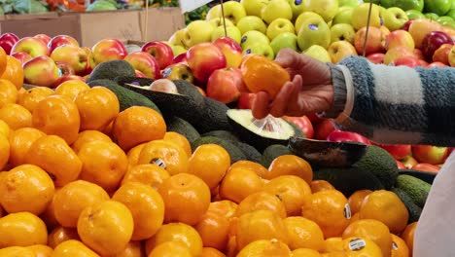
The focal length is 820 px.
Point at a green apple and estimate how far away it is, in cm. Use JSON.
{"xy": [314, 33], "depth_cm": 188.0}
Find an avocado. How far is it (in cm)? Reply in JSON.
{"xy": [124, 94], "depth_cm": 121.9}
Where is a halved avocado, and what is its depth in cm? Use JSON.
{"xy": [260, 128], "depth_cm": 131.5}
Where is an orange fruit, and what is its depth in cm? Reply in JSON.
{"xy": [76, 201], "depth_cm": 88.5}
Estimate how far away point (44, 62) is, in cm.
155.2
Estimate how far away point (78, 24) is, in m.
2.447
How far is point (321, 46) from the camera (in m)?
1.900
